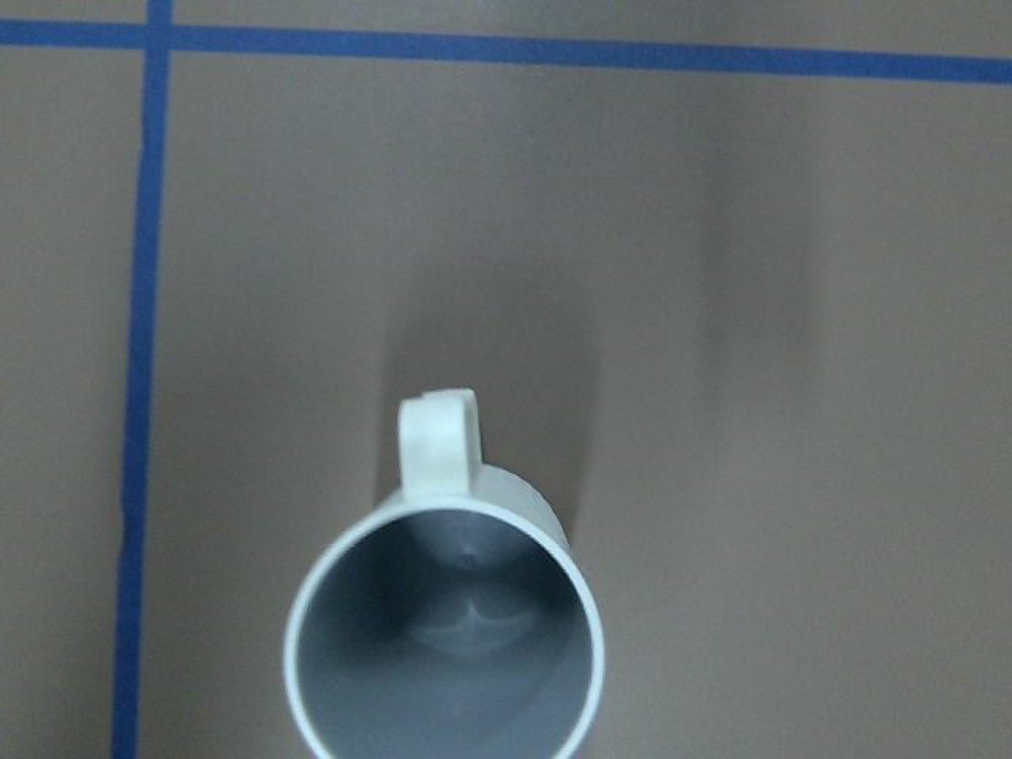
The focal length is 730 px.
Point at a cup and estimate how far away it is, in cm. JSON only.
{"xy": [445, 639], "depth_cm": 28.7}
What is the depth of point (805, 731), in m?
0.291
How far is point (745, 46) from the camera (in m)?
0.288
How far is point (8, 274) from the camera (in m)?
0.286
